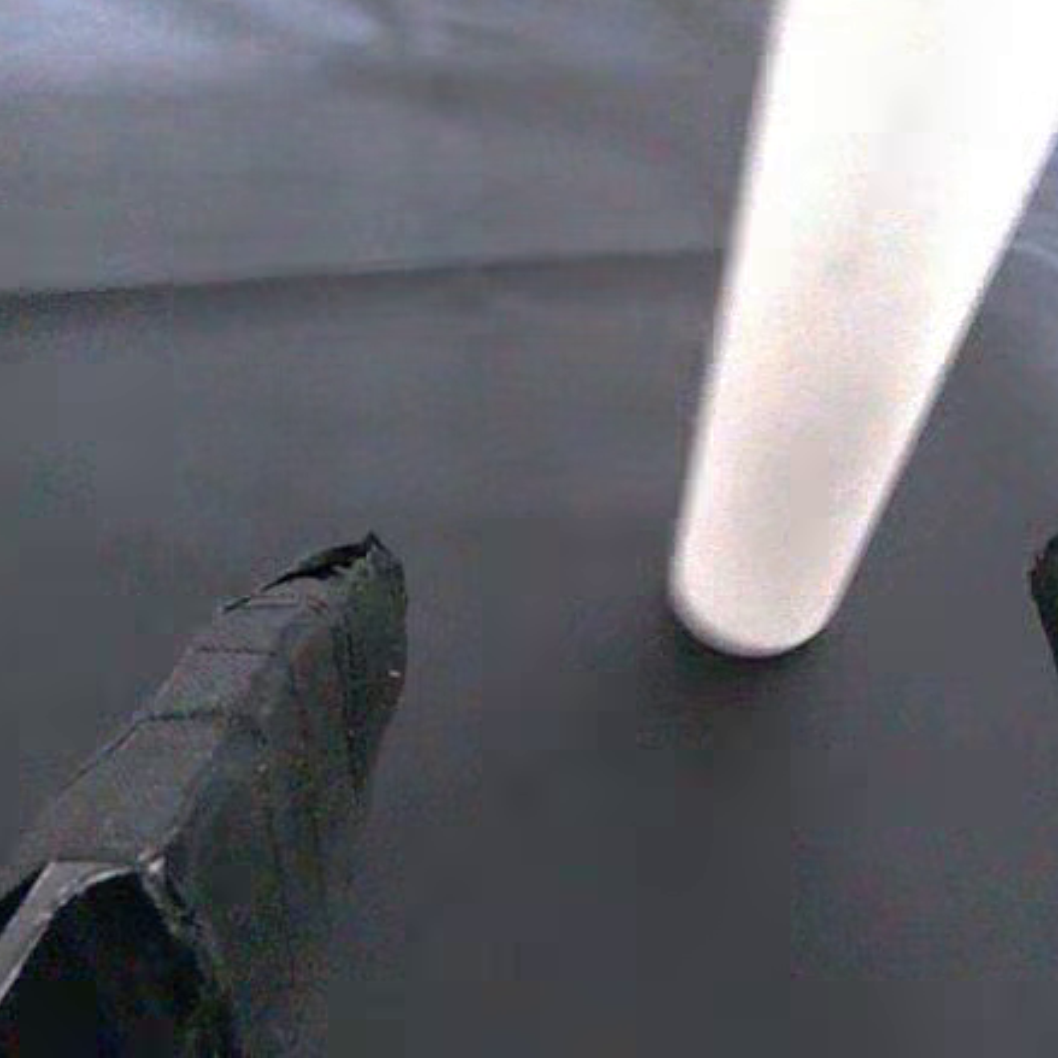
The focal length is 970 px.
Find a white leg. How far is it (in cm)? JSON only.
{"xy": [907, 116], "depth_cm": 13.4}
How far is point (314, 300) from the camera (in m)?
0.304
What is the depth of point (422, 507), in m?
0.249
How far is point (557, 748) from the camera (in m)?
0.205
